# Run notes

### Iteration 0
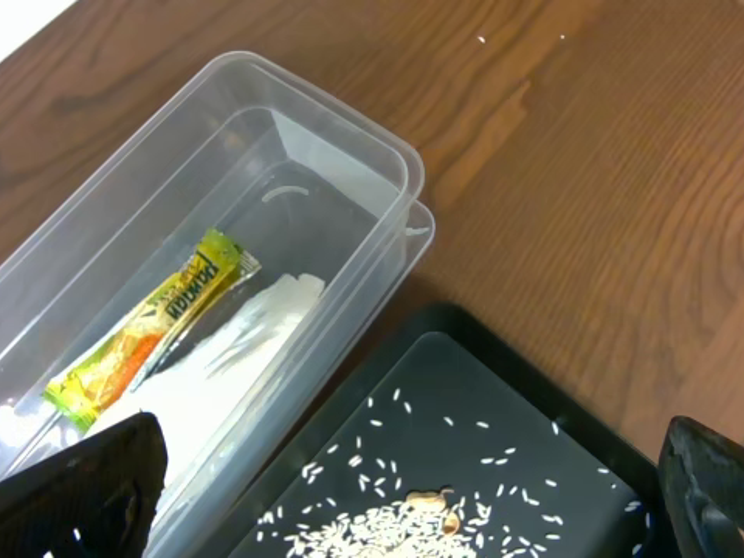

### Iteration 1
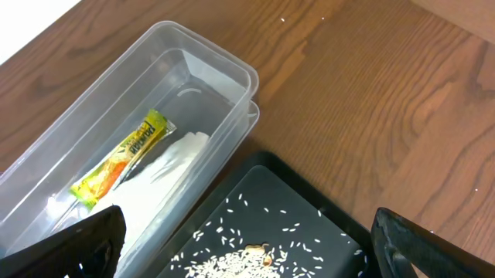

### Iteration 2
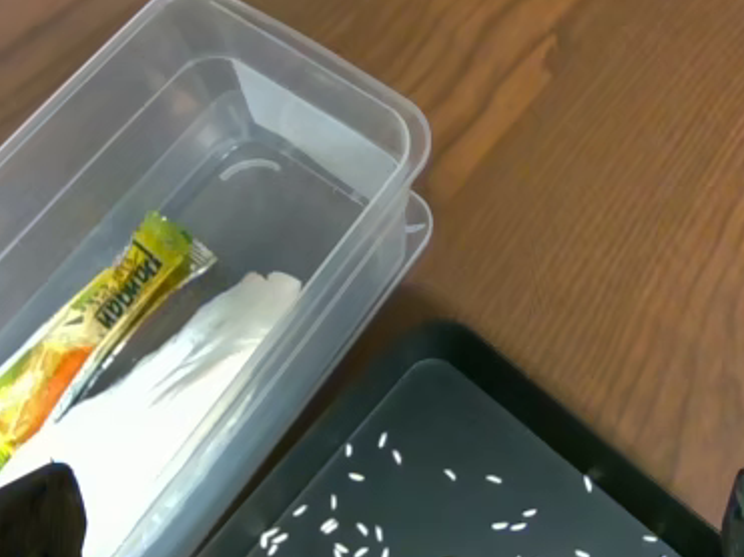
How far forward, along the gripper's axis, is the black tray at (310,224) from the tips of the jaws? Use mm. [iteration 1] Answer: 148 millimetres
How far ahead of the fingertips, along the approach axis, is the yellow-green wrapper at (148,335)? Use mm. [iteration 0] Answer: 177 millimetres
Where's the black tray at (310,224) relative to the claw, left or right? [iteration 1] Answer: right
